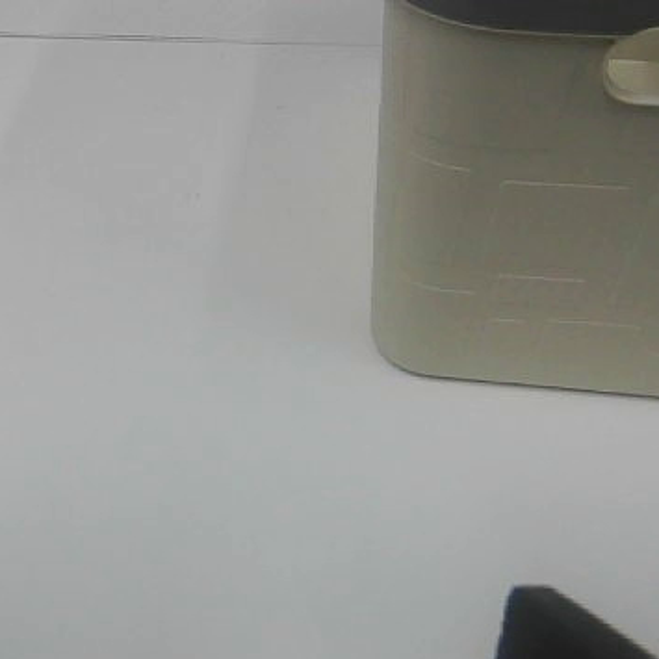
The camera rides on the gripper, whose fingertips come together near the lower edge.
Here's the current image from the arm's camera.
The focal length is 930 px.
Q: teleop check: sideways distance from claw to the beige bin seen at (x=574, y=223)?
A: Right 15 cm
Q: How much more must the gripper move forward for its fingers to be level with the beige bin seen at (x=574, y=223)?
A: 27 cm
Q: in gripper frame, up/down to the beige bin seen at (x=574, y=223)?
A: Up 1 cm
